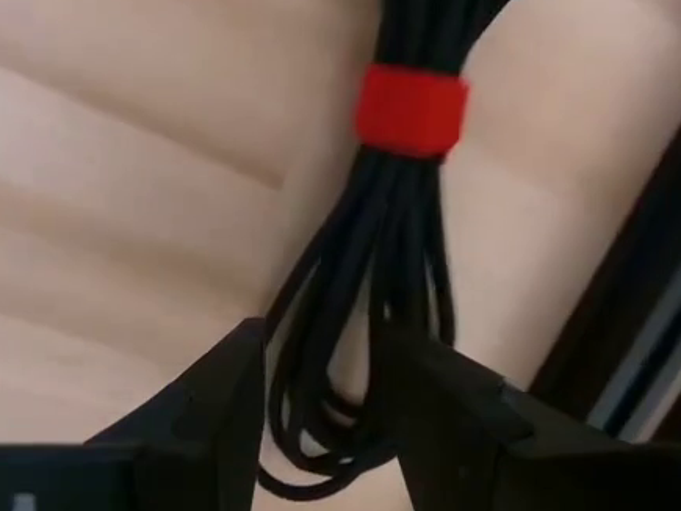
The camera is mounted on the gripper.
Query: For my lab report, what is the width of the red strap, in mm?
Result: The red strap is roughly 23 mm across.
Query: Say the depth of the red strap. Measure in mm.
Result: The distance from the camera to the red strap is 112 mm.
